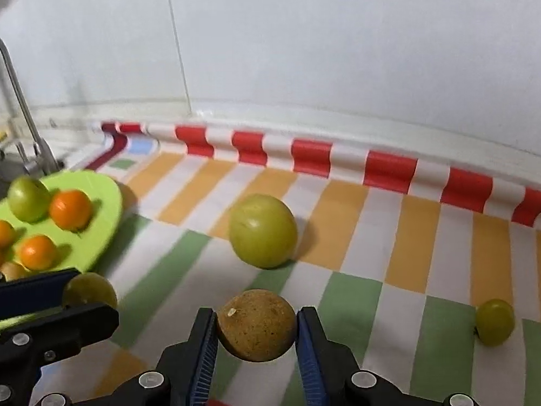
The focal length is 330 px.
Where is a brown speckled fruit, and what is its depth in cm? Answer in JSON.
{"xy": [255, 324], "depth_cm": 10.6}
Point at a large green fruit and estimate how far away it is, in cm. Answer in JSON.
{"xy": [261, 232], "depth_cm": 21.7}
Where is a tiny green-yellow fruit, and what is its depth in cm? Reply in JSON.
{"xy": [495, 317], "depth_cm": 15.8}
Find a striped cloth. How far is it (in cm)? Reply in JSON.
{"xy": [396, 271], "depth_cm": 22.3}
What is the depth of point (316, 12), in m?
0.238
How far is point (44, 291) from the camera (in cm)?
13.6
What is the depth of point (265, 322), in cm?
10.7
